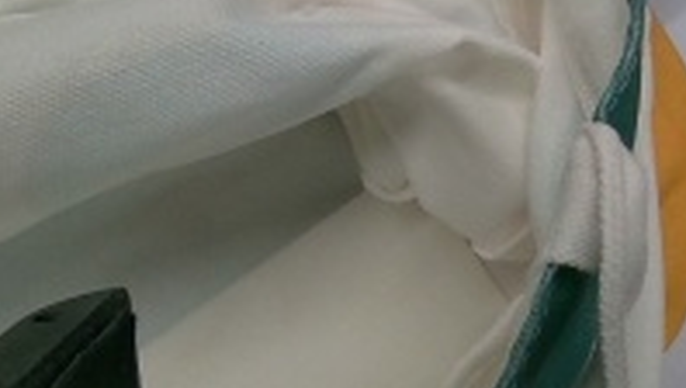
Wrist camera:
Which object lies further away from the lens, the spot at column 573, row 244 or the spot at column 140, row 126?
The spot at column 140, row 126
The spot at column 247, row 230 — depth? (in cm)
About 22.1 cm
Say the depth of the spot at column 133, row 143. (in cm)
About 13.7 cm
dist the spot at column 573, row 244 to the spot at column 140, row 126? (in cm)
About 7.7 cm
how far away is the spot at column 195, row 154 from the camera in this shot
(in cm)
About 14.7 cm
